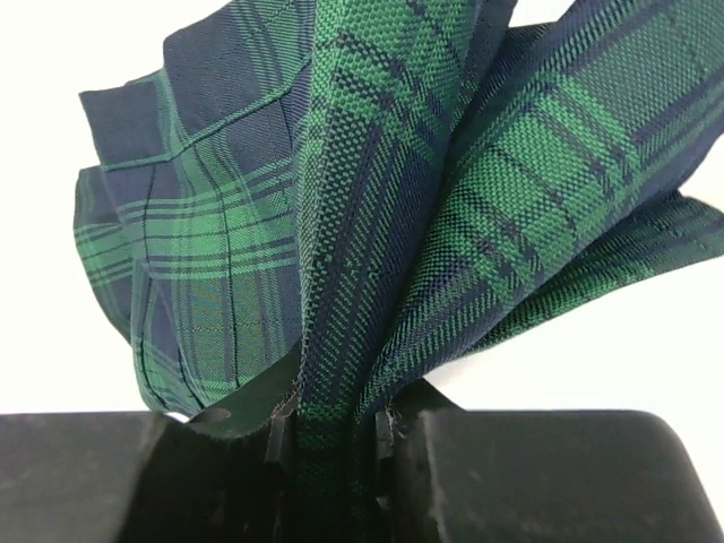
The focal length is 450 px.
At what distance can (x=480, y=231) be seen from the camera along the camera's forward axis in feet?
0.277

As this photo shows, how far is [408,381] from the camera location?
8.9 centimetres

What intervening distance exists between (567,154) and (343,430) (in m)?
0.066

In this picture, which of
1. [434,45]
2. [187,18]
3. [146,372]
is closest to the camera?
[434,45]

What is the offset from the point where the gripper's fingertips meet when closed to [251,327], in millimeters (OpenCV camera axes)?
(-44, 4, 47)

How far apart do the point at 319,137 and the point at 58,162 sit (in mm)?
374

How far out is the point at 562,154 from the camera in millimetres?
83

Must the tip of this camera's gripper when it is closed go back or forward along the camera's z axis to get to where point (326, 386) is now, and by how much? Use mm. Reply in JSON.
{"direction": "back", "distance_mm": 68}

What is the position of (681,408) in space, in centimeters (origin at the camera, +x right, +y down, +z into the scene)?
(14.4, 6.1, 20.0)

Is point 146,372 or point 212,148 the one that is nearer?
point 212,148

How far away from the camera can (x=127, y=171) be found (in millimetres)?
228

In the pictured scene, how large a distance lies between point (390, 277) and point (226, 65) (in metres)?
0.147

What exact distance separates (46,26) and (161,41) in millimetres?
126

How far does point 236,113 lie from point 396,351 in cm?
14.4

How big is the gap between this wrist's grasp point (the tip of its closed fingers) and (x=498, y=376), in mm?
114

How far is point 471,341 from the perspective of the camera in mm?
88

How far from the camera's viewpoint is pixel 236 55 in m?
0.182

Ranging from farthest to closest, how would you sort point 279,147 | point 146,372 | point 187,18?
1. point 187,18
2. point 146,372
3. point 279,147

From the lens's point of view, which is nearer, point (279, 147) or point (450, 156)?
point (450, 156)

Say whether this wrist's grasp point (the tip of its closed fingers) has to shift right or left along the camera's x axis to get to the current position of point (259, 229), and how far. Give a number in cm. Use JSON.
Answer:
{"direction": "left", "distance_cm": 4.0}

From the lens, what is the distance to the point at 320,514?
0.272ft

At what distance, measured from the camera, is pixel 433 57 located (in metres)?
0.078

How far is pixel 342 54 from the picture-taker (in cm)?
7.3

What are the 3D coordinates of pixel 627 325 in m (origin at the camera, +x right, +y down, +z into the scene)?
(0.124, 0.024, 0.209)

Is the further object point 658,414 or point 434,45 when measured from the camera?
point 658,414

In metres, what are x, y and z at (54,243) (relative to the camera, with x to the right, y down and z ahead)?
(-0.248, -0.025, 0.355)

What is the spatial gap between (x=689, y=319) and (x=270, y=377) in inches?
7.73
